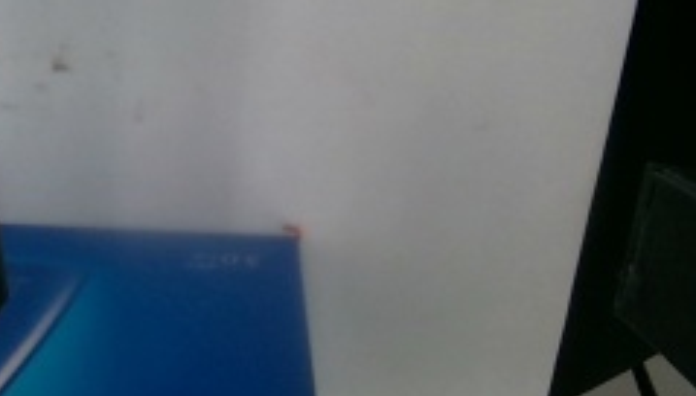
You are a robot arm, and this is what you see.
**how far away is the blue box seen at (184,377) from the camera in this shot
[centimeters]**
20.7

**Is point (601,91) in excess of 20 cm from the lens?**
Yes.

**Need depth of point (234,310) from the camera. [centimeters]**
24.9

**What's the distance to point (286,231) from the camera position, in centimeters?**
31.6

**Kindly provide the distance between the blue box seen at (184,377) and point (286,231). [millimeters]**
120

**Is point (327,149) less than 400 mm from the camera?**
Yes.

